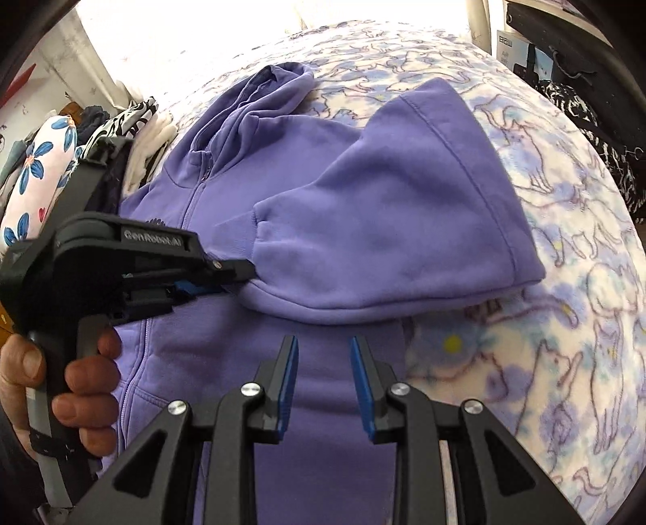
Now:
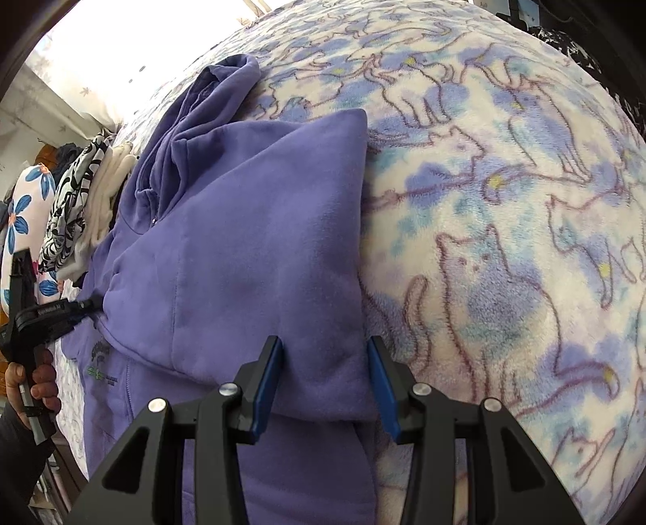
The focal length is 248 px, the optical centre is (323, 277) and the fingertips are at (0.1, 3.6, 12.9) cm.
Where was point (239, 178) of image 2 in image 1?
[304, 156]
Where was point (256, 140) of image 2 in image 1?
[320, 131]
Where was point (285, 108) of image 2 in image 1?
[336, 115]
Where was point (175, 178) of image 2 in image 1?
[235, 146]
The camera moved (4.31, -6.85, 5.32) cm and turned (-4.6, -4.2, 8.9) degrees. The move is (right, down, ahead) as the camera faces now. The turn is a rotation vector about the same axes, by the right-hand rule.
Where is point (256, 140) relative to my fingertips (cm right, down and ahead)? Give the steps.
In image 1: (320, 131)
Lens distortion: too large to triangulate
Depth ≈ 19.1 cm
Right of the camera ≈ -6.0 cm
Down from the camera ≈ -12.3 cm
Offset = (right, down, depth) − fingertips = (-6.0, -12.3, 19.1) − (0.1, 3.6, 12.9) = (-6.1, -15.9, 6.2) cm
If I closed now, would that point be between the fingertips? no
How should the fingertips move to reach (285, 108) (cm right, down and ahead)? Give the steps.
In image 1: (336, 115)
Lens distortion: too large to triangulate
Depth ≈ 21.9 cm
Right of the camera ≈ -4.1 cm
Down from the camera ≈ -18.3 cm
Offset = (right, down, depth) − fingertips = (-4.1, -18.3, 21.9) − (0.1, 3.6, 12.9) = (-4.2, -21.9, 9.0) cm
If I closed now, would that point be between the fingertips? no
